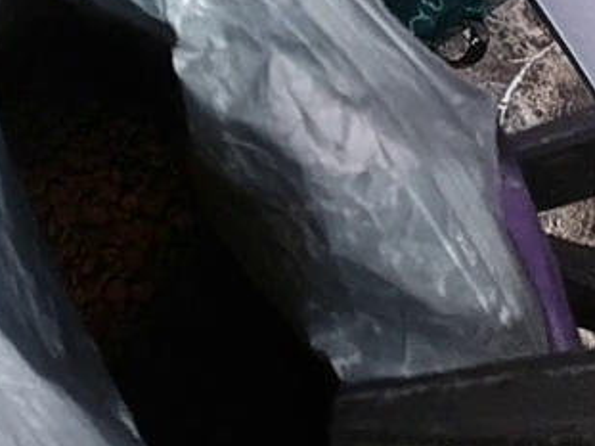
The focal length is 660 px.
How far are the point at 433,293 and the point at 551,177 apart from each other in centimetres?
2.5

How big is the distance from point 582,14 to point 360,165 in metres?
0.616

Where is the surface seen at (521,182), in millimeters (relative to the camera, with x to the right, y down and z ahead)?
(33, -5, 92)

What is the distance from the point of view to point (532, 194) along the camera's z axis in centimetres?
9.5

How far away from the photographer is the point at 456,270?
0.087 m

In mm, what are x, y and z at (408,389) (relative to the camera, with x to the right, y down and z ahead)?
(11, 16, 63)

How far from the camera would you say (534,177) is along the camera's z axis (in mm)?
93

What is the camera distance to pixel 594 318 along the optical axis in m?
0.107

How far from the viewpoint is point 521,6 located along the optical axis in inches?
21.80

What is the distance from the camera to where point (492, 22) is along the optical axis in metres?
0.532

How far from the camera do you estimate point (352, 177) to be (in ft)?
0.274

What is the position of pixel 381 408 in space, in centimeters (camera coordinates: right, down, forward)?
(0.8, 1.8, 6.3)

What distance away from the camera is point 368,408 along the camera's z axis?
0.064 meters

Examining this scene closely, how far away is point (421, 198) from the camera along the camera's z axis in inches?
3.36
